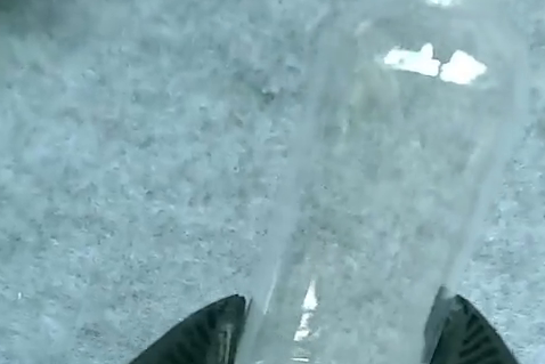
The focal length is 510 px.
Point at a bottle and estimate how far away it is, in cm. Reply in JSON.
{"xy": [411, 127], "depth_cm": 13.7}
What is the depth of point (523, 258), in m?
0.163
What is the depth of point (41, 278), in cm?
17.6
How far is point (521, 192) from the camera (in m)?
0.153
